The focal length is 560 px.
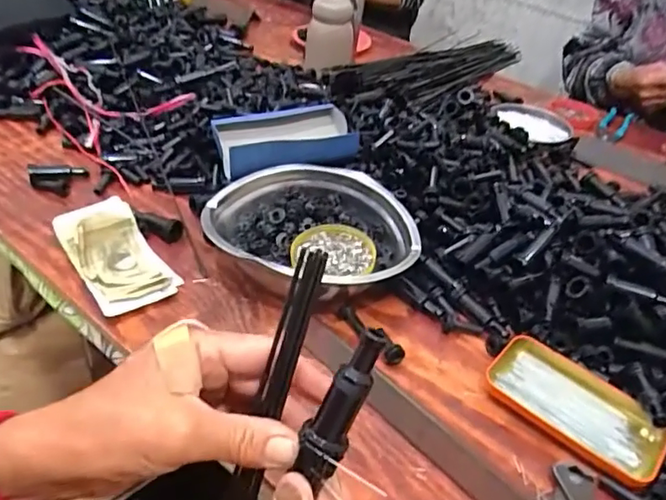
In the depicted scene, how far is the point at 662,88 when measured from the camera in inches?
42.13

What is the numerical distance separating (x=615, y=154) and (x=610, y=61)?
17.12 inches

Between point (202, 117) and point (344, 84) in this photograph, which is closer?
point (202, 117)

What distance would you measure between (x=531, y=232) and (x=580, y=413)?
200 millimetres

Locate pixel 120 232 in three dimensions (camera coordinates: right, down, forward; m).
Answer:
(-0.224, -0.018, 0.586)

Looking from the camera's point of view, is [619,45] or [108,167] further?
[619,45]

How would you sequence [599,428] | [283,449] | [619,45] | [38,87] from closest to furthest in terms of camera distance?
[283,449] → [599,428] → [38,87] → [619,45]

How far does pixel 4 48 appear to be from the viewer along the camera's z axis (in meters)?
0.856

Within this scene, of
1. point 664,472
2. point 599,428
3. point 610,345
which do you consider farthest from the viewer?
point 610,345

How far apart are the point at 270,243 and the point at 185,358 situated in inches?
12.90

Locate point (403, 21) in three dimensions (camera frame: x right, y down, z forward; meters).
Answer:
(0.212, -0.689, 1.680)

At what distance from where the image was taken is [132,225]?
1.927 feet

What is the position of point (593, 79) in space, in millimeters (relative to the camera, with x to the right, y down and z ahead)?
(577, -378, 1234)

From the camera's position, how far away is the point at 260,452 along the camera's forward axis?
0.888ft

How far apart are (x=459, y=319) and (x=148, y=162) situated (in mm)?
444

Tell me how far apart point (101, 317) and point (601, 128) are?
894mm

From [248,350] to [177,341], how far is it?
3.7 centimetres

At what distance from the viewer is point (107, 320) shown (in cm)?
51.6

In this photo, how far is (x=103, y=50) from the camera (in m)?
0.879

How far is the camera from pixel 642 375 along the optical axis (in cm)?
48.9

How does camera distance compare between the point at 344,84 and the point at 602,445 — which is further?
the point at 344,84

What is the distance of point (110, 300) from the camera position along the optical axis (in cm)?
52.3

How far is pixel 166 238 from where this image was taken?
2.023ft
